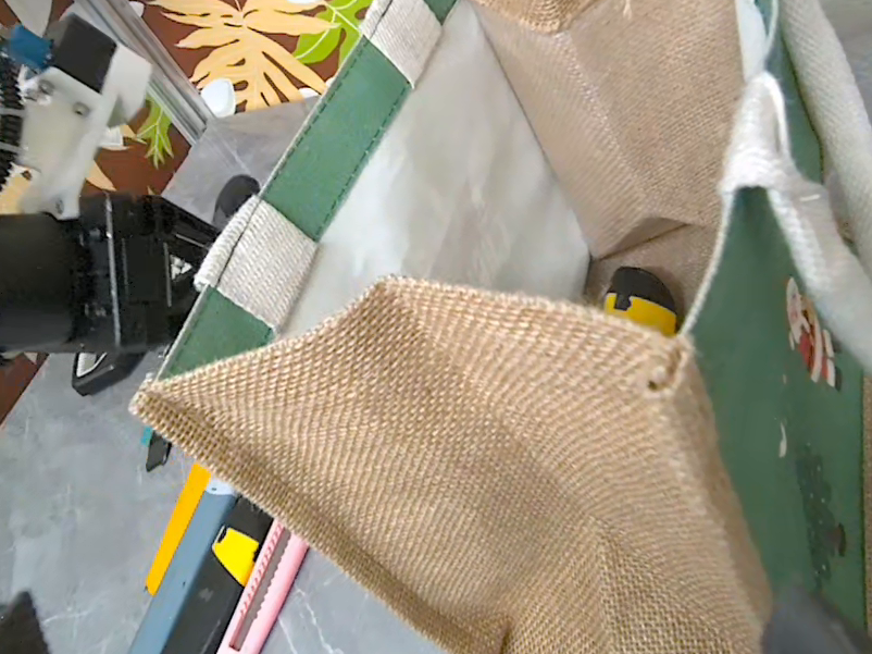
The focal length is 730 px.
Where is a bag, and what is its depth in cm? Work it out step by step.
Pixel: (443, 463)
Edge pixels: (400, 616), (846, 64)
Size in pixels = √((846 - 400)² + (616 - 64)²) = 710 px
Physical size ≈ 24.4 cm
Distance = focal length × physical size / size in pixels = 730 × 24.4 / 710 = 25.1 cm
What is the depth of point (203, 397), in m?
0.226
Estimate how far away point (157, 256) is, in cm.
32.9
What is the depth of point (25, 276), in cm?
30.2
